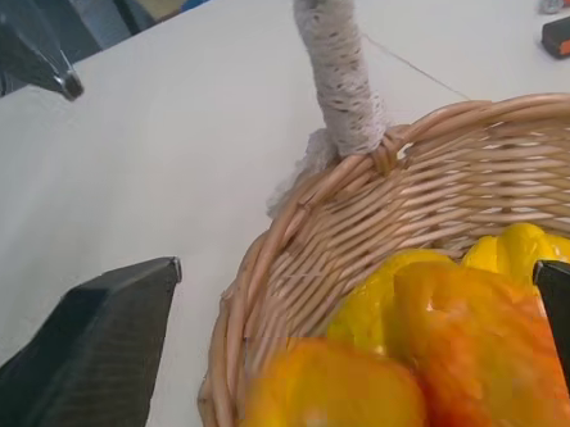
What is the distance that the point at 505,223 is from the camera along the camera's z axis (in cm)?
22.8

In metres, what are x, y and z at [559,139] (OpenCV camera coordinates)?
(0.113, -0.031, 0.202)

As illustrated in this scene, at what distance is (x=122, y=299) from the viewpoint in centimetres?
7.5

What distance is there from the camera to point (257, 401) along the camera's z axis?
14.1cm

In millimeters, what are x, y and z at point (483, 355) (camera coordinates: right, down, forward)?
(57, 41, 141)

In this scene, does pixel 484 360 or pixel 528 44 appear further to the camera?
pixel 528 44

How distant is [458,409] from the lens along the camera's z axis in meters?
0.136

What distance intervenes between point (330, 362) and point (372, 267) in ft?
0.244

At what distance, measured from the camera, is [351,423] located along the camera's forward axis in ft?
0.435

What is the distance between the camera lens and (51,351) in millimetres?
65

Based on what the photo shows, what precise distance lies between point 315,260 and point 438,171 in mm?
67

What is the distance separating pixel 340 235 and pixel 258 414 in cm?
8.7

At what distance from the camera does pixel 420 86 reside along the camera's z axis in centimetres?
38.2

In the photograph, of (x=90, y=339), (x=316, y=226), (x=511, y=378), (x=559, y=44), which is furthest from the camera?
(x=559, y=44)

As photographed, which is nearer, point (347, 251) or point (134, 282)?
point (134, 282)

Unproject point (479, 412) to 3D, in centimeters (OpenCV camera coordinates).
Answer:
(5.3, 5.4, 13.2)

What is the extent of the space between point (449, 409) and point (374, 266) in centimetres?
8.4

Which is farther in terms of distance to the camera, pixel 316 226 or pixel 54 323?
pixel 316 226

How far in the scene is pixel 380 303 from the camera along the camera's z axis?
190 millimetres

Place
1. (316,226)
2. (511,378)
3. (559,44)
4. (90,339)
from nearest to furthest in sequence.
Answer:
(90,339)
(511,378)
(316,226)
(559,44)

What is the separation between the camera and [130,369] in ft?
0.256

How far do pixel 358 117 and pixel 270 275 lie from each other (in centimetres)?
6.3
